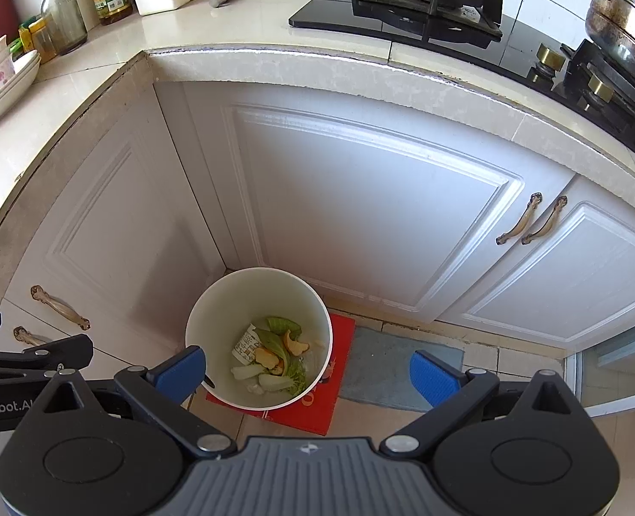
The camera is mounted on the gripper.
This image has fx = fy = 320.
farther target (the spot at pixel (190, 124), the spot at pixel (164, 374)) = The spot at pixel (190, 124).
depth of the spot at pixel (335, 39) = 28.8 cm.
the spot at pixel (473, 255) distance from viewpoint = 56.5 cm.
